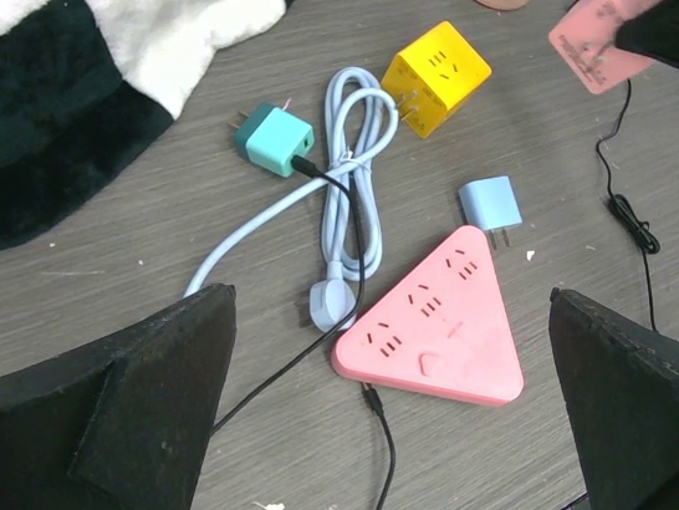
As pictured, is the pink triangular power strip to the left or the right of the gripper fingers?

right

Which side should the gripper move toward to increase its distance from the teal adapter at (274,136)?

right

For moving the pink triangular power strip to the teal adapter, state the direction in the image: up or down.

up

